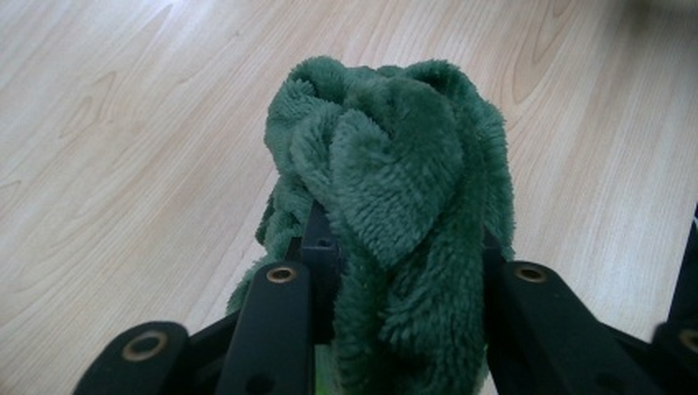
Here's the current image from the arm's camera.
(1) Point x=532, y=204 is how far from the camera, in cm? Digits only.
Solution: 23.5
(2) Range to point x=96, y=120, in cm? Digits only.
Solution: 25.2
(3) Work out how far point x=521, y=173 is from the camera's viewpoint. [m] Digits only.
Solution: 0.242
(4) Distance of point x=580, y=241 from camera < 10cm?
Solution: no
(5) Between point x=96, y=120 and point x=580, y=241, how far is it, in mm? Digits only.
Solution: 340
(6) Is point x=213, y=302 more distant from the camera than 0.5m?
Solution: no
